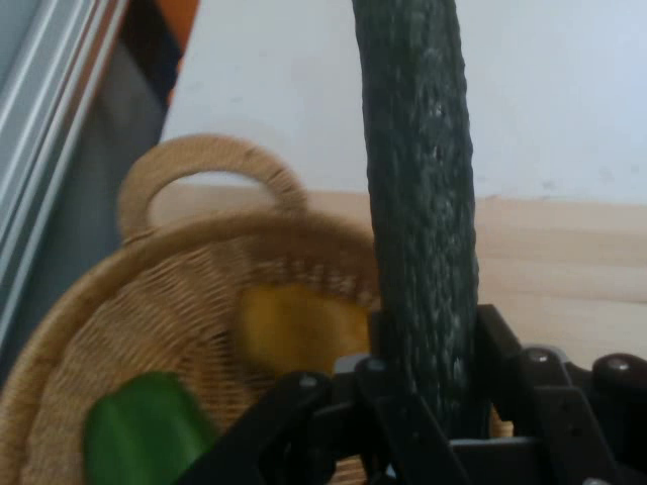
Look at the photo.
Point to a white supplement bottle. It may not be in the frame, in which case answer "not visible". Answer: not visible
Point to any pepper. It may not be in the frame, in which case answer "not visible". Answer: 143,430
